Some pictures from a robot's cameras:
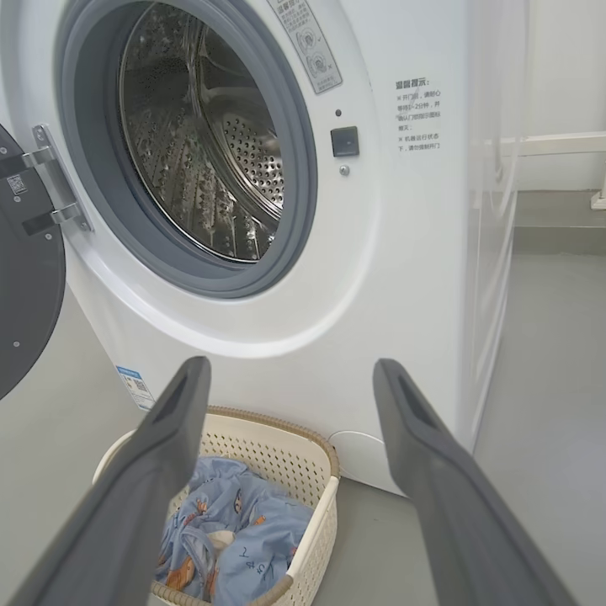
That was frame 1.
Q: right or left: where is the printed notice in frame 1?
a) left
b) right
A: b)
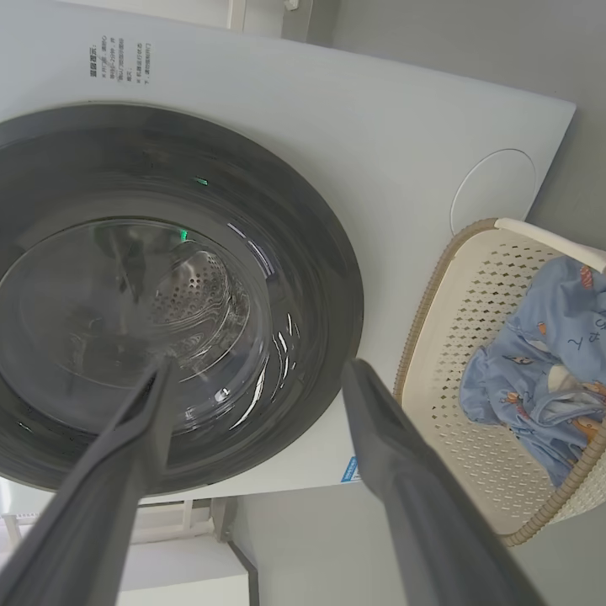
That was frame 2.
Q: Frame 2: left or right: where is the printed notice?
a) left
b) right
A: a)
